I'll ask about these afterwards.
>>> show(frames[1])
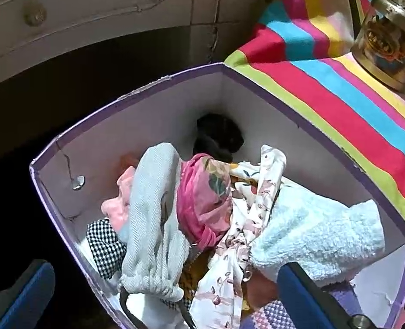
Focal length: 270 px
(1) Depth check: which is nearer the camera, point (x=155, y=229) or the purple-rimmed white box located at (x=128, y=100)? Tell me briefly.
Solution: The closer one is point (x=155, y=229).
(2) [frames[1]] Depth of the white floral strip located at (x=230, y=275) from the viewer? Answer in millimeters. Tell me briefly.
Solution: Maybe 195 millimeters.
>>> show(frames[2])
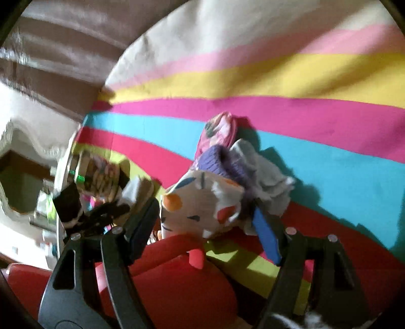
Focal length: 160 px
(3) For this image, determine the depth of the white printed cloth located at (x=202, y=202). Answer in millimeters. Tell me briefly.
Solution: Maybe 113 millimeters.
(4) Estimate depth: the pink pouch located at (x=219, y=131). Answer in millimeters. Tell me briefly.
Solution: About 177 millimeters from the camera.
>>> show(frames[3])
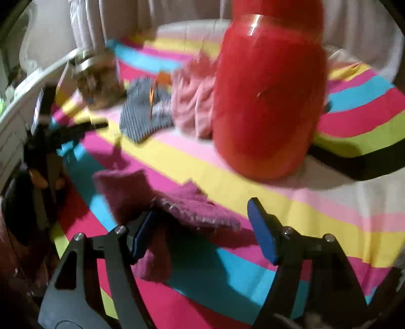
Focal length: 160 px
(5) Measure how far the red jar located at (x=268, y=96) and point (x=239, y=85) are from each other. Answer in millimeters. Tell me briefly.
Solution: Approximately 27 millimeters.
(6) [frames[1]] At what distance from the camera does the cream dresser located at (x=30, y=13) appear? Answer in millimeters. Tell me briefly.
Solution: It's 223 millimeters away.
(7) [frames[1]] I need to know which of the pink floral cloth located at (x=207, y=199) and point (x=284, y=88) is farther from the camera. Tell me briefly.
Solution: Looks like point (x=284, y=88).
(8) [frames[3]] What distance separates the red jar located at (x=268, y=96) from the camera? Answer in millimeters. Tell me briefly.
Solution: About 114 millimeters from the camera.
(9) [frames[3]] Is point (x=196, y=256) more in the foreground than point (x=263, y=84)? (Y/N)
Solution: N.
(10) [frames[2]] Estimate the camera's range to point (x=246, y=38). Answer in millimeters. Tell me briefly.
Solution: Roughly 92 millimeters.
